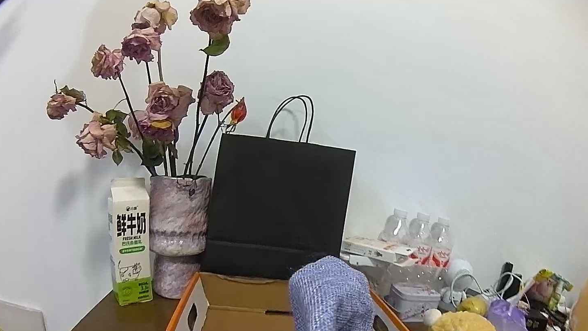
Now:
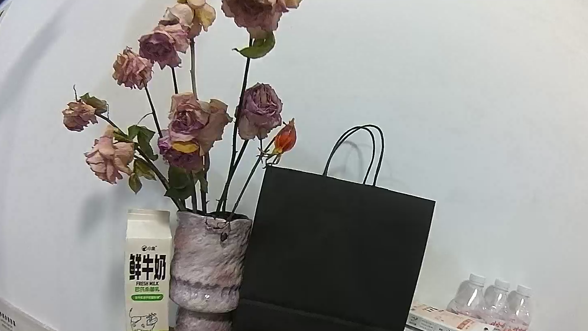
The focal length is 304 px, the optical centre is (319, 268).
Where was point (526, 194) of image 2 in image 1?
[441, 142]
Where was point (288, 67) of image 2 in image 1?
[233, 50]
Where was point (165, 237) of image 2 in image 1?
[144, 198]
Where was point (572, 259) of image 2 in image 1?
[490, 195]
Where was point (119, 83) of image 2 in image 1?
[97, 75]
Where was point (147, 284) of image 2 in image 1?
[131, 239]
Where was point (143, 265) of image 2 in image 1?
[127, 223]
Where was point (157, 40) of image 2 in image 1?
[137, 42]
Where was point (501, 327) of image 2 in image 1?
[425, 251]
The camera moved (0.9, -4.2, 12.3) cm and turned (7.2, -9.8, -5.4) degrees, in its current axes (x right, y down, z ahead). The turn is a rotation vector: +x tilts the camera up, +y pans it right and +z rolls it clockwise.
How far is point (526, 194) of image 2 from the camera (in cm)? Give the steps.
Same point in image 1: (441, 142)
Lens distortion: too large to triangulate
Depth by eye ≈ 51.0 cm
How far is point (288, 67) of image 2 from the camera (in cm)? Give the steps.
Same point in image 1: (233, 50)
Lens distortion: too large to triangulate
Depth by eye ≈ 48.1 cm
